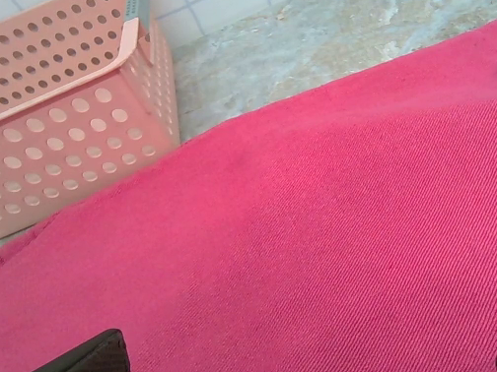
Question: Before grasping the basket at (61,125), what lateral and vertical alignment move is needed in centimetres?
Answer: left: 15.3 and up: 1.7

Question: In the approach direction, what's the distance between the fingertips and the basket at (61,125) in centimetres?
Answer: 16.3

